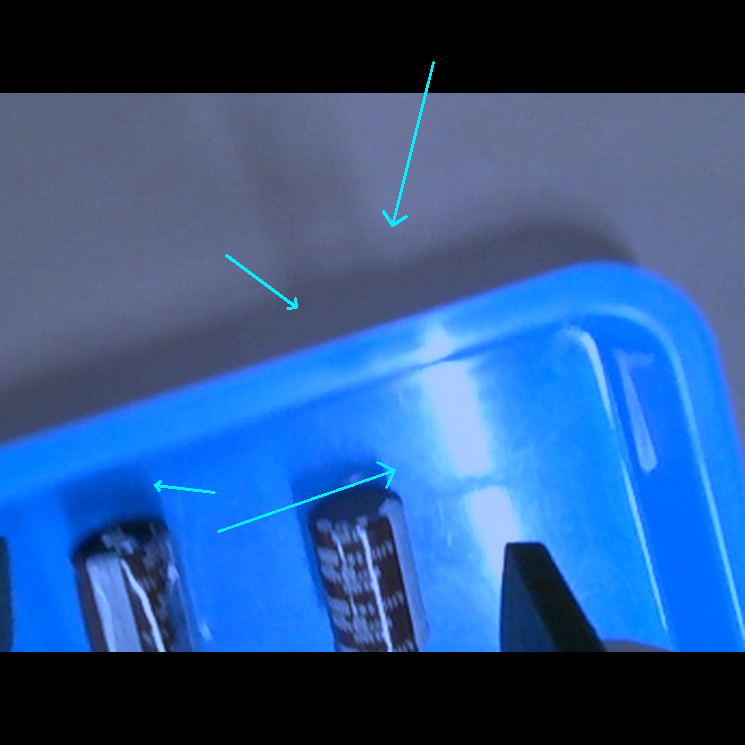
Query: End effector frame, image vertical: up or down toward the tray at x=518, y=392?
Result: up
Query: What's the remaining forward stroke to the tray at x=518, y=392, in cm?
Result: 10.3
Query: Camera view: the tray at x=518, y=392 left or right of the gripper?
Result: right
